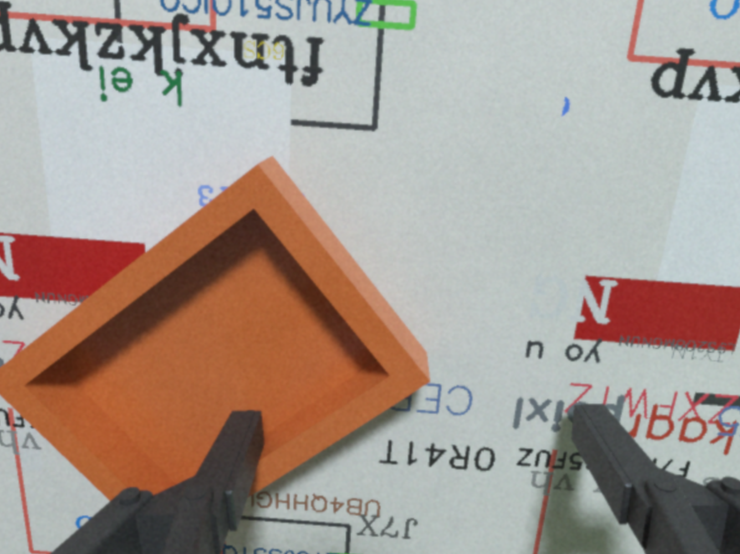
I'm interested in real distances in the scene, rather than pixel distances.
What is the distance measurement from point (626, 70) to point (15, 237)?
0.174 meters

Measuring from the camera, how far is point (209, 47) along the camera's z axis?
150 millimetres

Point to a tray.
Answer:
(218,347)

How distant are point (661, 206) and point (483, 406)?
7.7 centimetres

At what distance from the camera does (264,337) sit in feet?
0.563

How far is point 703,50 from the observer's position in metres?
0.145

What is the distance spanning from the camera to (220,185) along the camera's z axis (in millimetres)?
161

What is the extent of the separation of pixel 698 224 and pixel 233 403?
0.474 feet

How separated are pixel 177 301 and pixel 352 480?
0.081m

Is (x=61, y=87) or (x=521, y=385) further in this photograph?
(x=521, y=385)

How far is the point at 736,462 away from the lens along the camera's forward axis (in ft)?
0.596

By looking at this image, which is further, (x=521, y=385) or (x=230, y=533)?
(x=230, y=533)

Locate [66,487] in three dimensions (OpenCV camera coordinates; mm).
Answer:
(-102, 71, 195)

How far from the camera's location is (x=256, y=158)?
158 millimetres

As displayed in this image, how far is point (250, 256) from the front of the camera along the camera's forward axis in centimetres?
16.4

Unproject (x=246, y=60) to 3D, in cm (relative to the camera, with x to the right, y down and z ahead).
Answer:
(-3.2, -5.6, 15.1)

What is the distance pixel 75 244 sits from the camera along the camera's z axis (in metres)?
0.168
